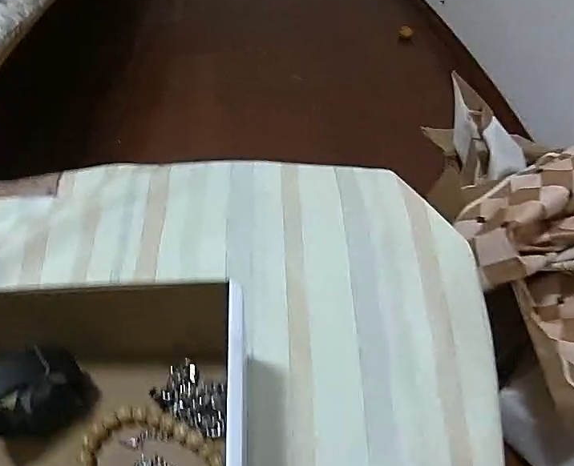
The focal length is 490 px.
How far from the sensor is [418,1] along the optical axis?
5.457 feet

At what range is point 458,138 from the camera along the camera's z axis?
792 millimetres

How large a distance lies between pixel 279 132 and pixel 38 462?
1.01 meters

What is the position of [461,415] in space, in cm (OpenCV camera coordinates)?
(9.7, 9.6, 24.5)

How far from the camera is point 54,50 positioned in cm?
151.0

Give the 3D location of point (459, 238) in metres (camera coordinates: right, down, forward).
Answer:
(0.114, 0.000, 0.314)

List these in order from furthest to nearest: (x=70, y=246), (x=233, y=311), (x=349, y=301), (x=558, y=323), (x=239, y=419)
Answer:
(x=558, y=323), (x=70, y=246), (x=349, y=301), (x=233, y=311), (x=239, y=419)

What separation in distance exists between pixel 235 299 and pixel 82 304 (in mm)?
77

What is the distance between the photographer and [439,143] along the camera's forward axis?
82.4cm

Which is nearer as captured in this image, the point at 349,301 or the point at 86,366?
the point at 86,366

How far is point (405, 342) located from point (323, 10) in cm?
165.3

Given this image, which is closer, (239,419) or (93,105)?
(239,419)

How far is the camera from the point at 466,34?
1.35 meters

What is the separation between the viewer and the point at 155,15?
1660mm

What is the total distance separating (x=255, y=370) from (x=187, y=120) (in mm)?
1019

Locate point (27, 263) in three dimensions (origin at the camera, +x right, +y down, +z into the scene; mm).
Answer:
(-176, 14, 305)

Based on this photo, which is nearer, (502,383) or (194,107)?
(502,383)

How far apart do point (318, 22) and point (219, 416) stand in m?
1.60

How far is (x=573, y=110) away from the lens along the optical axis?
879 millimetres

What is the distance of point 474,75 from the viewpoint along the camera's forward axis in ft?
4.34

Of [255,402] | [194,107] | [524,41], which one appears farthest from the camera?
[194,107]

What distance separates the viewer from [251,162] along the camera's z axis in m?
0.38

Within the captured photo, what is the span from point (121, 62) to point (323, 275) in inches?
53.16
